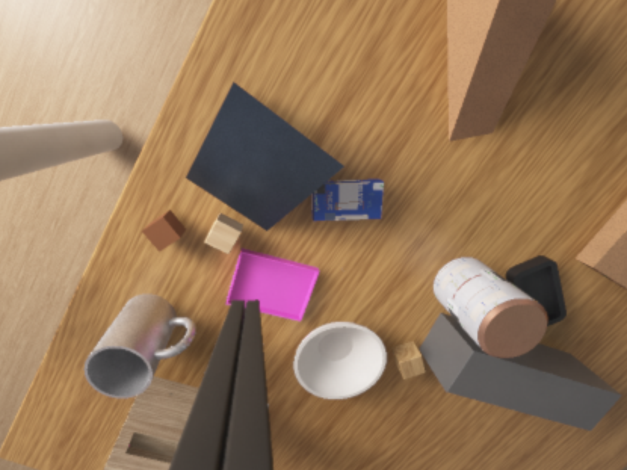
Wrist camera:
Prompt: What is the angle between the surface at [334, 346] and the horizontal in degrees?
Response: 0

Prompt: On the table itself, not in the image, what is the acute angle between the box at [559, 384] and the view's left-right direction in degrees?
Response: 22

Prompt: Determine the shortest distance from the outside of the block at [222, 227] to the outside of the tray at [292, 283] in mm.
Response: 13

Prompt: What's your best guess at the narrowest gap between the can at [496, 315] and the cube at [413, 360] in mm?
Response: 70

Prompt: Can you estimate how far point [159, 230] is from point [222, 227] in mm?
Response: 70

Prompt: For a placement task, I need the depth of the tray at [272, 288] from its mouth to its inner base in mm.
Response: 9

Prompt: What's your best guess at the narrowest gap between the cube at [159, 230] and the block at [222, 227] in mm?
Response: 27

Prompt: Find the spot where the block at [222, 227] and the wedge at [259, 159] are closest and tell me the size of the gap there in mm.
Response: 9

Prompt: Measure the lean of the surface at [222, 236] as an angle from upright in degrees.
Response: 90

